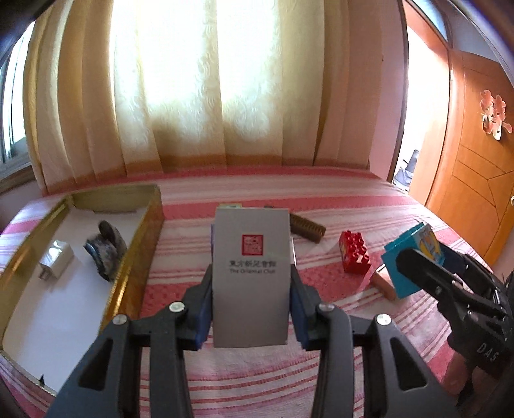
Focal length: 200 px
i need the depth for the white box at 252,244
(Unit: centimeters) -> It's roughly 9.9 cm from the lens.
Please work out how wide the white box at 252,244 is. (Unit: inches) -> Roughly 1.6 in.
